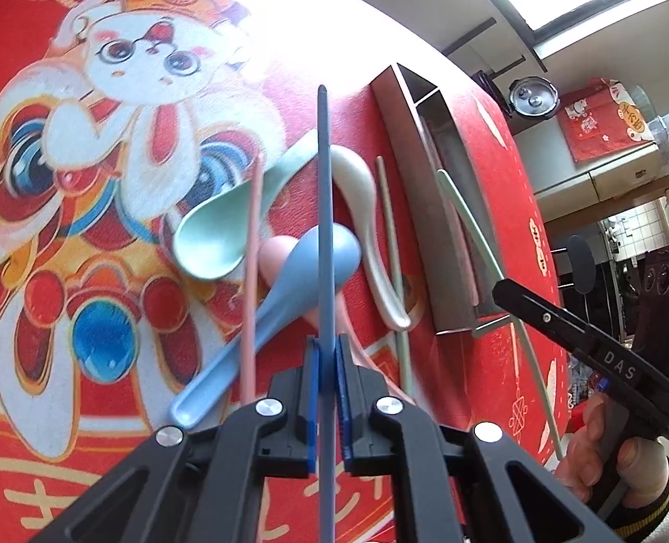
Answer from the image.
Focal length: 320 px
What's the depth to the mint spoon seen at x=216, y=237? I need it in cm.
15 centimeters.
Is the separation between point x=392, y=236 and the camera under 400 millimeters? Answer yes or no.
Yes.
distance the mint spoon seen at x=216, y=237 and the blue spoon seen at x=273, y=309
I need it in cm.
5 centimeters.
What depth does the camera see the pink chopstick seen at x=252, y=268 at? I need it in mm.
155 millimeters.
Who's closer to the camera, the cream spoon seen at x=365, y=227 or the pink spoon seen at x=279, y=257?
The pink spoon.
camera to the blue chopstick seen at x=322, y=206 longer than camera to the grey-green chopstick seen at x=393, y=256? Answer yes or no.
No.
